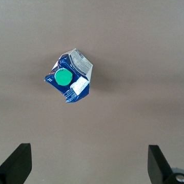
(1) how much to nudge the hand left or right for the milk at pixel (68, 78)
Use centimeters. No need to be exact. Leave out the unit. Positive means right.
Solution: -6
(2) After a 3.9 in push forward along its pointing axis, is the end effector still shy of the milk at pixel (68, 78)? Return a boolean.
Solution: true
